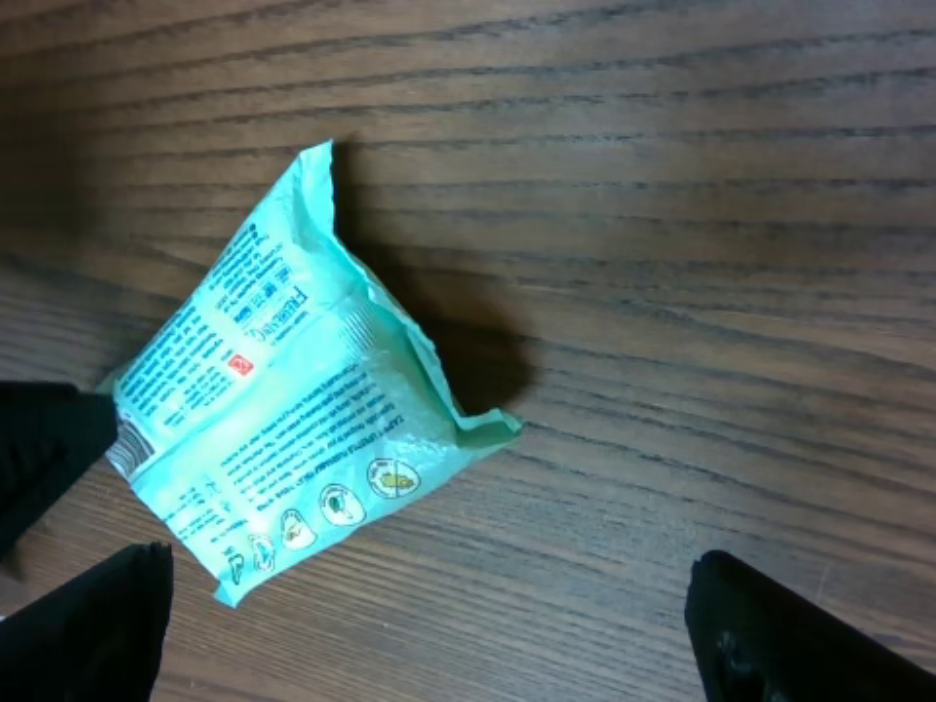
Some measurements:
How far do the arm's fingertips sit from the barcode at pixel [129, 451]?
12cm, roughly.
Determine whether the snack pouch at pixel [293, 426] is within 4cm of the end-effector fingertips. (yes/no)
No.
